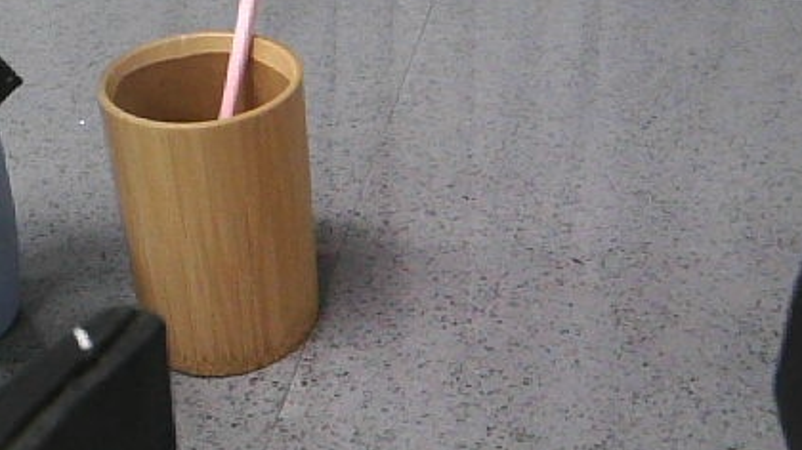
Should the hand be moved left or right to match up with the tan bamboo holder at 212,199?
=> left
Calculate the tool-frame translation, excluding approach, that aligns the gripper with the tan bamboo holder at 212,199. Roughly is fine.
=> left: 10 centimetres; down: 9 centimetres
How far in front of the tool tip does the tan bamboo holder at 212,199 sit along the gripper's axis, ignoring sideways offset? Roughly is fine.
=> 23 centimetres
